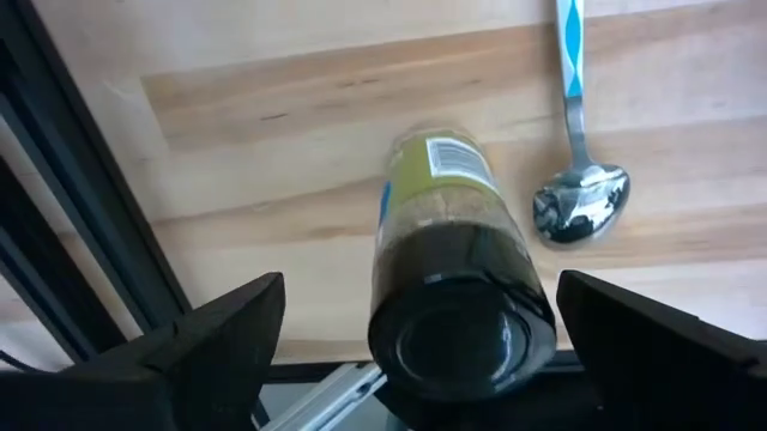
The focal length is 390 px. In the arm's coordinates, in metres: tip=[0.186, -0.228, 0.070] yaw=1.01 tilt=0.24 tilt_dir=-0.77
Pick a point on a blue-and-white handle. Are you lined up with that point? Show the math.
Blue-and-white handle: at (572, 50)
Going straight down, the gripper lands at: (422, 287)
Gap right in the image ≈ 0.057 m
Gap up in the image ≈ 0.048 m
Image right, in the arm's axes = (cos(yaw), sin(yaw)) = (cos(1.01), sin(1.01)) = (0.532, 0.847)
Image up, in the arm's axes = (-sin(yaw), cos(yaw)) = (-0.847, 0.532)
Move = gap right * image right + gap up * image up = 0.057 * (0.532, 0.847) + 0.048 * (-0.847, 0.532) = (-0.010, 0.074) m
New position = tip + move = (0.186, -0.228) + (-0.010, 0.074) = (0.176, -0.154) m
Length of the move = sqrt((-0.010)^2 + 0.074^2) = 0.075 m
Lined up (within 0.02 m)? 0.075 >= 0.02, so no
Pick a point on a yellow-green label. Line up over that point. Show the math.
Yellow-green label: at (412, 174)
Going straight down, the gripper lands at: (422, 287)
Gap right in the image ≈ -0.003 m
Gap up in the image ≈ 0.016 m
Image right, in the arm's axes = (cos(yaw), sin(yaw)) = (cos(1.01), sin(1.01)) = (0.532, 0.847)
Image up, in the arm's axes = (-sin(yaw), cos(yaw)) = (-0.847, 0.532)
Move = gap right * image right + gap up * image up = -0.003 * (0.532, 0.847) + 0.016 * (-0.847, 0.532) = (-0.015, 0.006) m
New position = tip + move = (0.186, -0.228) + (-0.015, 0.006) = (0.171, -0.222) m
Length of the move = sqrt((-0.015)^2 + 0.006^2) = 0.016 m
Lined up to begin with (within 0.02 m)? 0.016 < 0.02, so yes
